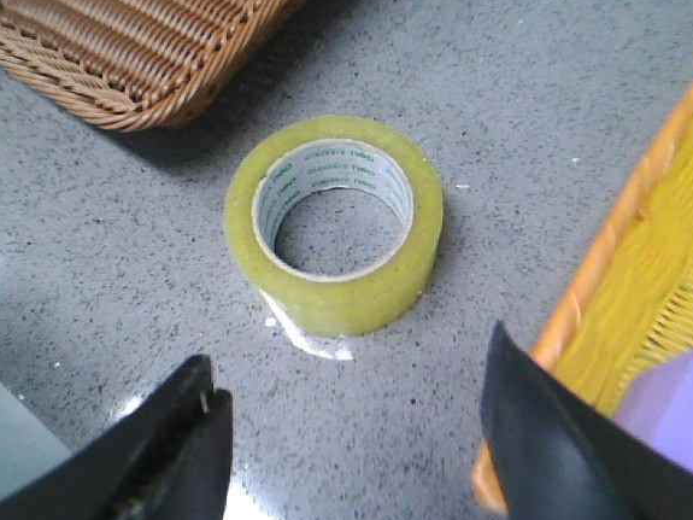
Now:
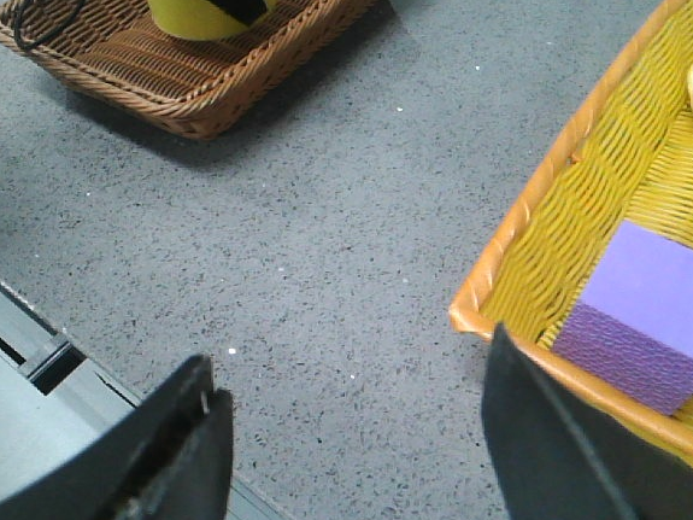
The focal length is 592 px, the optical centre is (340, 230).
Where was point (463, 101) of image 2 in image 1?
[497, 75]
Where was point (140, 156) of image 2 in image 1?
[98, 148]
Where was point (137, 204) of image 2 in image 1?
[98, 220]
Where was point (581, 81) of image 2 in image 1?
[649, 47]
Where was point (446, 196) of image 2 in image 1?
[470, 221]
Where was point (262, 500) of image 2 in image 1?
out of view
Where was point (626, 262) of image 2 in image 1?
out of view
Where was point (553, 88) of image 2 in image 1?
[613, 58]
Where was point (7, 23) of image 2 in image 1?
out of view
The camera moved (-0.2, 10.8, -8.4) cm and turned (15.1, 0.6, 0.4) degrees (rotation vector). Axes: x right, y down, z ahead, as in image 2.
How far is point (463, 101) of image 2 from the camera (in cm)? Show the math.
Same point in image 1: (497, 75)
Lens distortion: small
Corrected for the turn = (497, 75) rotated by (-15.1, -0.6, -0.4) degrees = (485, 234)
Parallax in y = 234 - 101 = 133 px
Pixels from centre = 234 - 230 = 4 px
Depth = (focal length * move down - pixels from centre * move ahead) / parallax = (592 * 10.8 - 4 * (-8.4)) / 133 = (6393.6 - (-33.6)) / 133 = 6427.2 / 133 = 48.3 cm
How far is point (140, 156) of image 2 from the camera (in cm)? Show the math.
Same point in image 1: (98, 148)
Lens distortion: small
Corrected for the turn = (98, 148) rotated by (-15.1, -0.6, -0.4) degrees = (91, 307)
Parallax in y = 307 - 156 = 151 px
Pixels from centre = 307 - 230 = 77 px
Depth = (focal length * move down - pixels from centre * move ahead) / parallax = (592 * 10.8 - 77 * (-8.4)) / 151 = (6393.6 - (-646.8)) / 151 = 7040.4 / 151 = 46.6 cm
